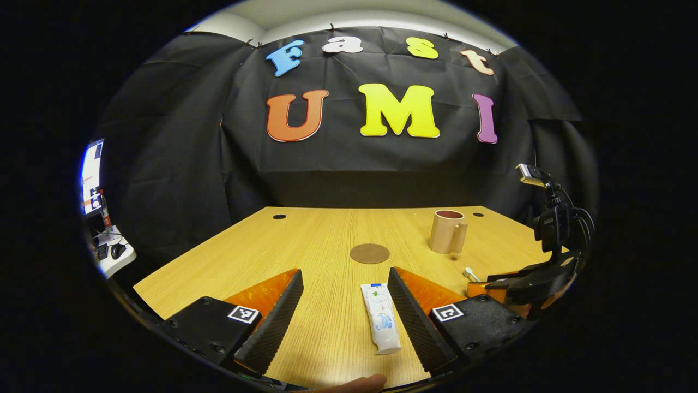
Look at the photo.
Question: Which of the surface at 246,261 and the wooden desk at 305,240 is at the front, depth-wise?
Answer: It looks like the surface at 246,261 is nearer.

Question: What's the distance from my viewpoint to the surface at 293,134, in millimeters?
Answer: Depth: 661 millimeters.

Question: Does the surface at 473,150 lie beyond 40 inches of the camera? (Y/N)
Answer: N

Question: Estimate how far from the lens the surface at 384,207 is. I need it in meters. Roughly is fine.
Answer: Close to 0.72 meters.

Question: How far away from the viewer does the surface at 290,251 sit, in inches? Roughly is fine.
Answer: The camera is 14 inches from the surface at 290,251.

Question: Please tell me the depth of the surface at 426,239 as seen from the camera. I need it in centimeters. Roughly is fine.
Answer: About 42 centimeters.

